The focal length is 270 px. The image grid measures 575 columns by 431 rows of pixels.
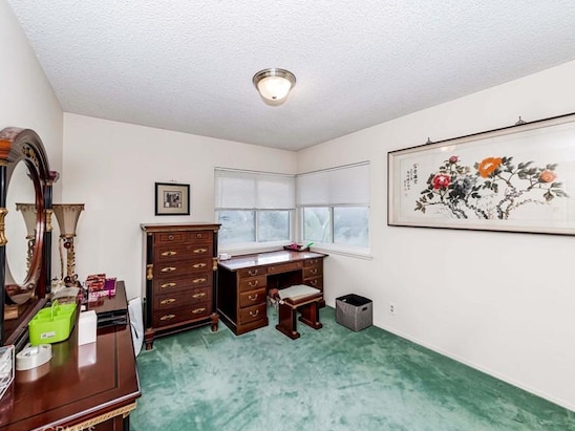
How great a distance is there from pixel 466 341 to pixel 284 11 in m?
2.92

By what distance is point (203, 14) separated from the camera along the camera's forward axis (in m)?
1.38

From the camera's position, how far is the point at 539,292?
6.76 feet

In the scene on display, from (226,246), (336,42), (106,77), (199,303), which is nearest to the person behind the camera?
(336,42)

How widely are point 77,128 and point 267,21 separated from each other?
7.97 ft

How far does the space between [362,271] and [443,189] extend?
52.7 inches

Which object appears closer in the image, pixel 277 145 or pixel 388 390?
pixel 388 390

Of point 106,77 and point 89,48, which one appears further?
point 106,77

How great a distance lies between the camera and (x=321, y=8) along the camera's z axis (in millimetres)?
1368

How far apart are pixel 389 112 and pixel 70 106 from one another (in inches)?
123

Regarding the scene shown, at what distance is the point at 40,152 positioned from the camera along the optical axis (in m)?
1.55

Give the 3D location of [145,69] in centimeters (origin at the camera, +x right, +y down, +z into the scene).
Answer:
(-102, -104, 190)

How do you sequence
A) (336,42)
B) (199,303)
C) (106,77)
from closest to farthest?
1. (336,42)
2. (106,77)
3. (199,303)

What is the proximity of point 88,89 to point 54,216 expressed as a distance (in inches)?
42.7

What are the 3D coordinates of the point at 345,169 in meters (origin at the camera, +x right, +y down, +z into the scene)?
(0.78, -0.62, 3.64)

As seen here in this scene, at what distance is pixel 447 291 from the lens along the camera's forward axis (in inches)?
101

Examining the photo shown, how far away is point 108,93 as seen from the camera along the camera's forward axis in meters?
2.27

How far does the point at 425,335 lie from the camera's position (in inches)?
108

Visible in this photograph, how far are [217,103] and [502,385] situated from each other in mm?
3375

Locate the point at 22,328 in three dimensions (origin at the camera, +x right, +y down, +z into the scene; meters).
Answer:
(-1.26, 0.54, 1.23)

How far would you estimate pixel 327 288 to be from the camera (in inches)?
152

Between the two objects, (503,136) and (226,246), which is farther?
(226,246)

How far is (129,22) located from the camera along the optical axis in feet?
4.70
